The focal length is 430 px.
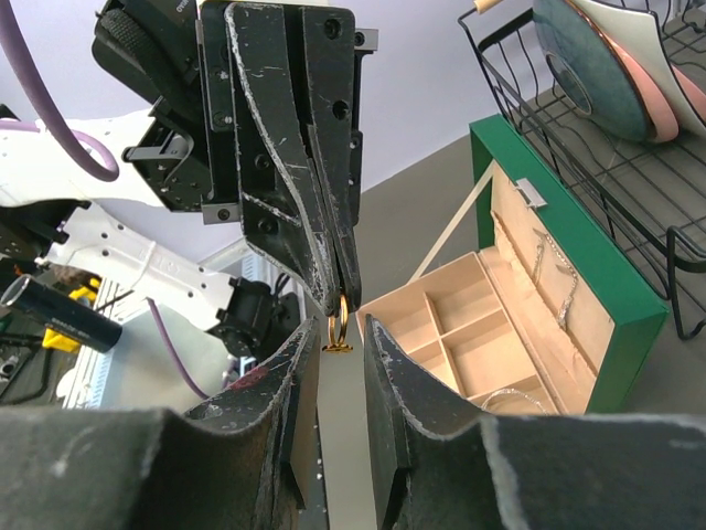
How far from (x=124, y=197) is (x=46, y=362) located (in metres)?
2.863

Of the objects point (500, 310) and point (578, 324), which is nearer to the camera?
point (578, 324)

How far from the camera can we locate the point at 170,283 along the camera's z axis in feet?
1.637

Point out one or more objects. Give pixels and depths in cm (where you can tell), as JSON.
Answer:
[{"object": "bracelet", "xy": [502, 398]}, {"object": "wire basket", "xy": [618, 166]}, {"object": "gold ring", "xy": [339, 324]}, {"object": "green box", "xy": [574, 226], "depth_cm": 28.3}]

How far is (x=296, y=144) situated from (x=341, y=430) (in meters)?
0.448

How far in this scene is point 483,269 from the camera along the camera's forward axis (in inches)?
19.28

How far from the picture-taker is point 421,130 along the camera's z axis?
30.14 inches

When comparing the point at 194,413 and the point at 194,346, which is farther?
the point at 194,346

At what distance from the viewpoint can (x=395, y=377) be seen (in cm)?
9.4

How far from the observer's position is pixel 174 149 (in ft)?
0.972

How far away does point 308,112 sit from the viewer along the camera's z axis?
0.173m

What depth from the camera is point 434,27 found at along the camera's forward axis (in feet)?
2.100

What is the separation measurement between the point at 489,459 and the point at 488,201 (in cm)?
44.5

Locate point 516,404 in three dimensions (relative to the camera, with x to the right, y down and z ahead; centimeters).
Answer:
(16.9, 14.0, 44.2)

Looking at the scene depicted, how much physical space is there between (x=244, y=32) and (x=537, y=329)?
357 millimetres

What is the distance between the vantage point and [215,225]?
33.55 inches

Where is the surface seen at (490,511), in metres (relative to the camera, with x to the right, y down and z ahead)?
(0.012, 0.022, 0.038)

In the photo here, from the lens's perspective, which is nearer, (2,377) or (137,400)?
(137,400)
